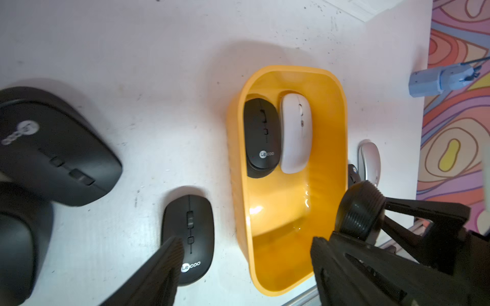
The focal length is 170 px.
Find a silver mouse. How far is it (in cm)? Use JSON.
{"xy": [370, 161], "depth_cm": 35.3}
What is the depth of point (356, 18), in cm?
32.3
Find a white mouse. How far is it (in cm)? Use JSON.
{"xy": [296, 124], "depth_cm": 23.9}
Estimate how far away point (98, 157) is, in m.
0.146
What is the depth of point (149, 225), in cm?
18.9
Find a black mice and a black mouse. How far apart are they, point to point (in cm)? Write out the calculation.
Black mice: at (187, 215), depth: about 18.6 cm
Black mouse: at (261, 116), depth: about 21.3 cm
Offset across the image: about 13.4 cm
Depth offset = 21.3 - 18.6 = 2.7 cm
Straight-line distance = sqrt(offset across the image^2 + depth offset^2) = sqrt(13.4^2 + 2.7^2) = 13.7 cm
